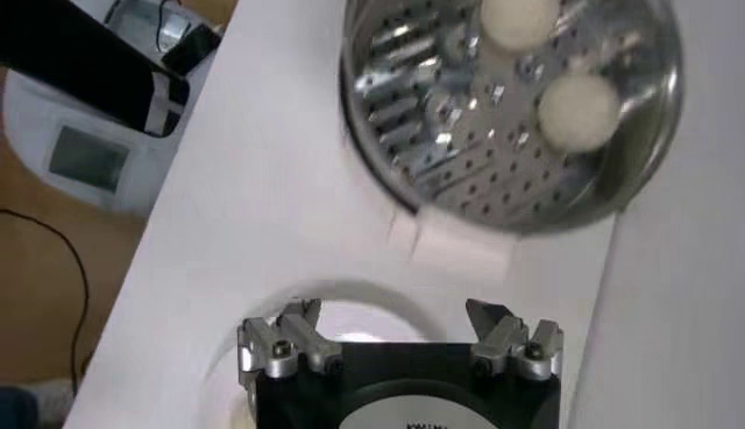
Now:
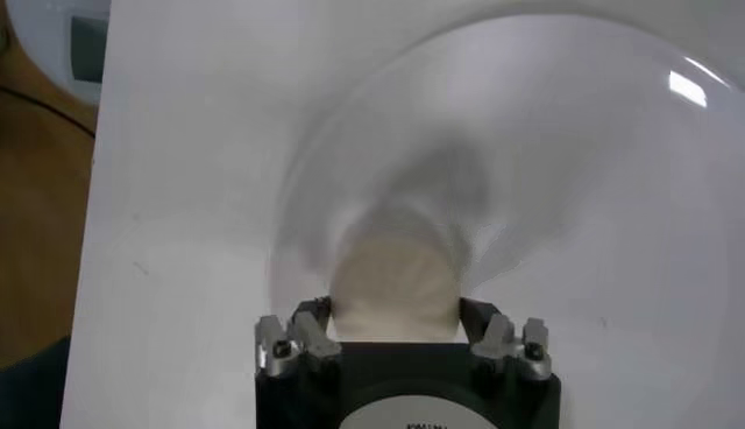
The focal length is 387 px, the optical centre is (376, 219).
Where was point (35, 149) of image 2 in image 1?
out of view
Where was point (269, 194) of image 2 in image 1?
[203, 363]
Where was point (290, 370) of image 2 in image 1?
on the gripper
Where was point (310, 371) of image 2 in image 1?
on the gripper
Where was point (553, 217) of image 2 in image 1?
hidden
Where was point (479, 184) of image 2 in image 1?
hidden
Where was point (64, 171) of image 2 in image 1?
out of view
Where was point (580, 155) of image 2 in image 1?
hidden
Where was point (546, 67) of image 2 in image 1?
[356, 321]
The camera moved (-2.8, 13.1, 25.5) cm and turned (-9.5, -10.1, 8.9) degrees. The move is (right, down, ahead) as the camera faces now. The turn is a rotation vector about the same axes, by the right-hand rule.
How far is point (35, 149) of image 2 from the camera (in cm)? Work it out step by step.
Same point in image 1: out of view, so can't triangulate
Depth ~ 111.2 cm
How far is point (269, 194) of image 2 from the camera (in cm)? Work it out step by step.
Same point in image 1: (203, 363)
Lens distortion: small
Corrected for the turn = (203, 363) rotated by (9.5, 10.1, -8.9) degrees = (302, 305)
Disparity in y = 305 - 194 = 111 px
Pixels from centre = 305 - 219 = 86 px
Depth = (focal length * move down - pixels from centre * move ahead) / disparity = (387 * 13.1 - 86 * 25.5) / 111 = (5069.7 - 2193) / 111 = 2876.7 / 111 = 25.9 cm
